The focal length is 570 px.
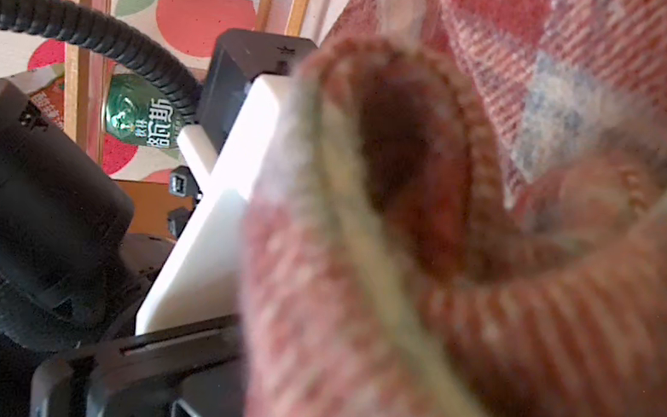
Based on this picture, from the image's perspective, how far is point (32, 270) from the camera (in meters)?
0.187

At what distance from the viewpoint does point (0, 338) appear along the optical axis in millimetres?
202

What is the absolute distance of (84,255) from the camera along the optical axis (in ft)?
0.632

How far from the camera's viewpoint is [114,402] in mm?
138

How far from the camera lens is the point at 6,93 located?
18.3 cm

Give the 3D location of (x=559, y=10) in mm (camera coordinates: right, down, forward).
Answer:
(35, -29, 81)

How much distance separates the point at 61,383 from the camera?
0.144m

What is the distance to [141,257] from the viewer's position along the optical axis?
203 millimetres

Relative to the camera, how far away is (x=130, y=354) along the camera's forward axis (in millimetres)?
145

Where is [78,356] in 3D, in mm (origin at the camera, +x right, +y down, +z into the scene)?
(-51, 28, 147)

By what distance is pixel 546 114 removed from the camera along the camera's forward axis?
0.086 m

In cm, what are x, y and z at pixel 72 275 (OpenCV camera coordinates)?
(-6.9, 1.6, 19.1)
